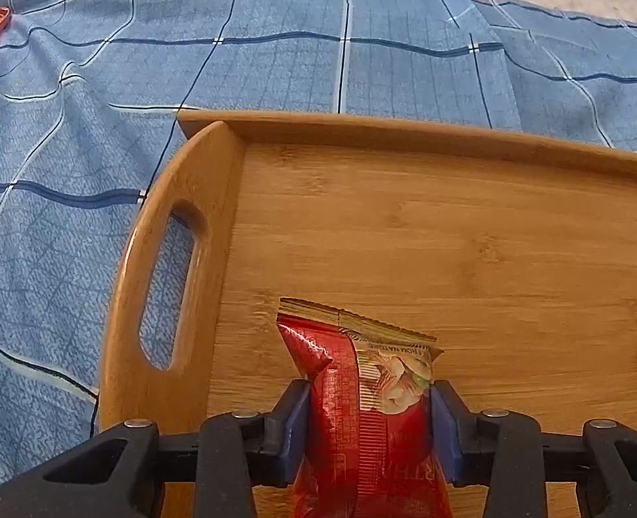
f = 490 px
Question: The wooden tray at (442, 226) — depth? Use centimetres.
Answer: The depth at the wooden tray at (442, 226) is 25.0 cm.

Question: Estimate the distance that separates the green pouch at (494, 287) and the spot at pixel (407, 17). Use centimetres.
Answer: I don't see a green pouch.

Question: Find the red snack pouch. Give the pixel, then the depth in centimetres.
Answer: (369, 418), 13.4 cm

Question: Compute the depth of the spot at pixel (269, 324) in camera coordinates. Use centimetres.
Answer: The z-distance from the camera to the spot at pixel (269, 324) is 20.9 cm.

